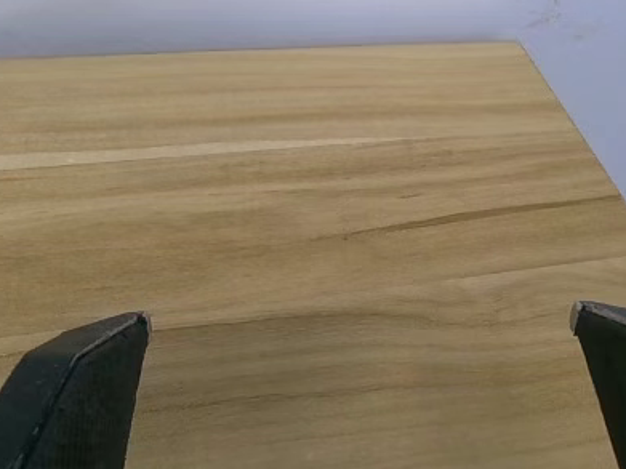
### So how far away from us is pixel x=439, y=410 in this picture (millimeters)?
143

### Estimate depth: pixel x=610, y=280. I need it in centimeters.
18.0

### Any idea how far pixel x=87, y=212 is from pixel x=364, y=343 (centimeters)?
8.8

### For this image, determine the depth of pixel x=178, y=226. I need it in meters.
0.178

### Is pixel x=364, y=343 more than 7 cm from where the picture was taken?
yep

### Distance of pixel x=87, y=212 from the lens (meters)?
0.179

